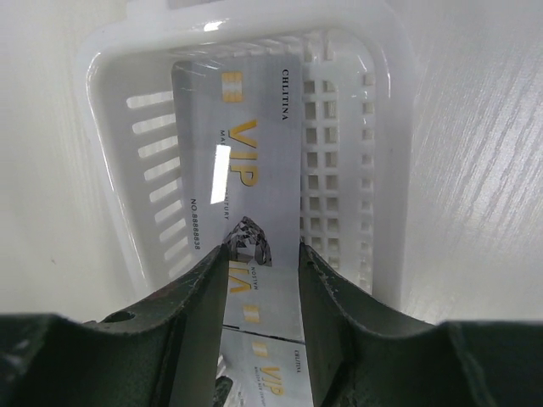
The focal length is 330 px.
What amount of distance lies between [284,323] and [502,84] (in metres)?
0.135

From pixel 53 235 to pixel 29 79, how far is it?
0.099 m

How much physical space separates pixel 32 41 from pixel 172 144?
0.088 meters

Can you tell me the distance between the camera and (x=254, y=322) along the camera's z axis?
17.3 cm

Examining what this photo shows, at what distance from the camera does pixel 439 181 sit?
123 millimetres

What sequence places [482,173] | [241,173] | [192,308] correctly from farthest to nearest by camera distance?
[241,173]
[482,173]
[192,308]

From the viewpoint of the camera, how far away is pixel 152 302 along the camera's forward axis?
0.271ft

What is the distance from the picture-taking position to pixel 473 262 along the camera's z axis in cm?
13.3

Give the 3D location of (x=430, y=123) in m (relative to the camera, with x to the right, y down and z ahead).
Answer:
(0.056, -0.029, 0.116)

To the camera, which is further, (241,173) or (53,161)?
(53,161)

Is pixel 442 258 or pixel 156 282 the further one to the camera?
pixel 156 282

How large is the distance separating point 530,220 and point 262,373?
15.3 centimetres

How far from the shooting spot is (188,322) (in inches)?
2.76

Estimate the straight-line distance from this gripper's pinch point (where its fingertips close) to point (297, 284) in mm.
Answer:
25

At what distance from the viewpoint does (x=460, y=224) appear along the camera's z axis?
12.7 cm

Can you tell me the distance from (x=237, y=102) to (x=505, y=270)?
0.411 ft

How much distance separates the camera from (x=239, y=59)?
122mm

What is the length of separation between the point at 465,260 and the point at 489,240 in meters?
0.012

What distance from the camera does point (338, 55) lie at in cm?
11.1

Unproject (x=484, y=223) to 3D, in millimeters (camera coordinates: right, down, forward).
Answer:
(81, 7, 125)

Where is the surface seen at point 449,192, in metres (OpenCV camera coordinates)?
(0.067, -0.005, 0.124)

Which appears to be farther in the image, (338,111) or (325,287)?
(338,111)

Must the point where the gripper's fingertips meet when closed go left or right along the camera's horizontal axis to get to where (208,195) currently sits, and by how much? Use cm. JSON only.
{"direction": "left", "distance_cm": 2.5}

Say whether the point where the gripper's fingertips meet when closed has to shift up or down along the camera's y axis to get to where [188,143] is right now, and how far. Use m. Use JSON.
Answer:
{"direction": "up", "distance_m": 0.047}

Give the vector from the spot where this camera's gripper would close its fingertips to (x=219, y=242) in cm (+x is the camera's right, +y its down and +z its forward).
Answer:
(-2.1, -0.3, 1.2)

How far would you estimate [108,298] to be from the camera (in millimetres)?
226

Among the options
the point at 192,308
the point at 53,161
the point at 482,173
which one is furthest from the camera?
the point at 53,161
